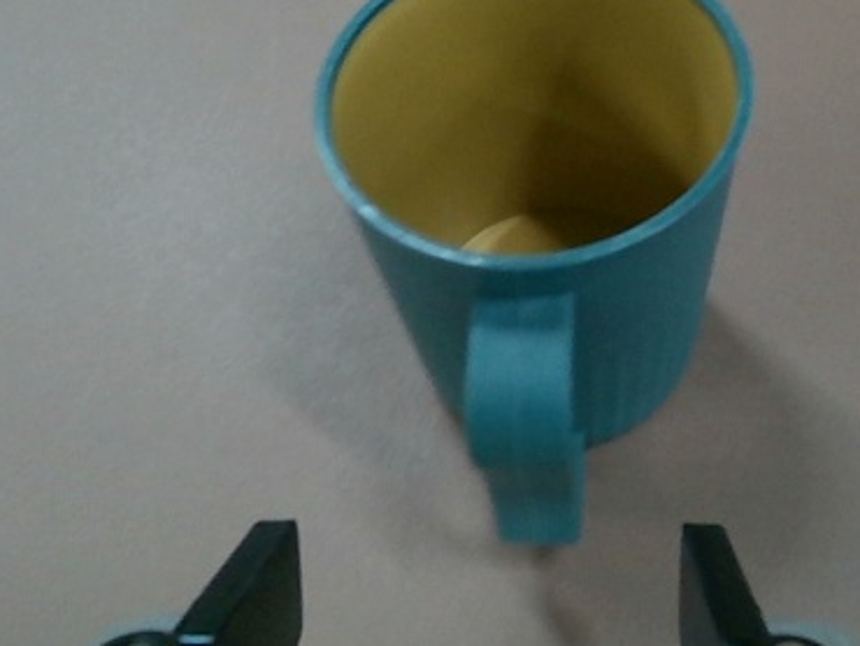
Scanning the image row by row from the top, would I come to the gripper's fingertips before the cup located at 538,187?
no

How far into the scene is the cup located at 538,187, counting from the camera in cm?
25.7

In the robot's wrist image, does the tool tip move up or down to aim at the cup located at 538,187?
up

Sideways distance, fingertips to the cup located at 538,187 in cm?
0.8 right

